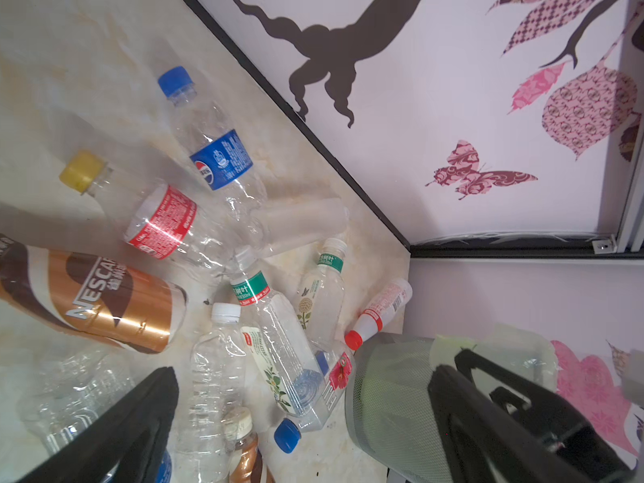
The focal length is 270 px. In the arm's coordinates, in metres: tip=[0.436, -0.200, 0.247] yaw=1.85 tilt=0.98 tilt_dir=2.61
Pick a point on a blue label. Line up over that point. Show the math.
Blue label: at (223, 162)
Where the gripper would land: (133, 324)
Offset right in the image ~ 0.072 m
Offset up in the image ~ 0.143 m
Image right, in the arm's axes = (cos(yaw), sin(yaw)) = (cos(1.85), sin(1.85)) = (-0.276, 0.961)
Image up, in the arm's axes = (-sin(yaw), cos(yaw)) = (-0.961, -0.276)
Move = offset right * image right + offset up * image up = 0.072 * (-0.276, 0.961) + 0.143 * (-0.961, -0.276) = (-0.157, 0.030) m
Target = tip + move = (0.436, -0.200) + (-0.157, 0.030) = (0.279, -0.170) m
Distance to move = sqrt((-0.157)**2 + 0.030**2) = 0.160 m
Lined up to begin with (within 0.02 m)? 0.160 >= 0.02, so no
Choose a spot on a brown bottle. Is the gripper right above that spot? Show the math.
Brown bottle: at (100, 300)
Where the gripper would land: (133, 324)
Offset right in the image ~ -0.022 m
Offset up in the image ~ 0.018 m
Image right, in the arm's axes = (cos(yaw), sin(yaw)) = (cos(1.85), sin(1.85)) = (-0.276, 0.961)
Image up, in the arm's axes = (-sin(yaw), cos(yaw)) = (-0.961, -0.276)
Move = offset right * image right + offset up * image up = -0.022 * (-0.276, 0.961) + 0.018 * (-0.961, -0.276) = (-0.011, -0.026) m
Target = tip + move = (0.436, -0.200) + (-0.011, -0.026) = (0.425, -0.226) m
Distance to move = sqrt((-0.011)**2 + (-0.026)**2) = 0.028 m
Lined up (within 0.02 m)? 0.028 >= 0.02, so no
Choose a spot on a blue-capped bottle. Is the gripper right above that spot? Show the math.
Blue-capped bottle: at (201, 124)
Where the gripper would land: (133, 324)
Offset right in the image ~ 0.050 m
Offset up in the image ~ 0.175 m
Image right, in the arm's axes = (cos(yaw), sin(yaw)) = (cos(1.85), sin(1.85)) = (-0.276, 0.961)
Image up, in the arm's axes = (-sin(yaw), cos(yaw)) = (-0.961, -0.276)
Move = offset right * image right + offset up * image up = 0.050 * (-0.276, 0.961) + 0.175 * (-0.961, -0.276) = (-0.182, 0.000) m
Target = tip + move = (0.436, -0.200) + (-0.182, 0.000) = (0.254, -0.200) m
Distance to move = sqrt((-0.182)**2 + 0.000**2) = 0.182 m
Lined up (within 0.02 m)? 0.182 >= 0.02, so no
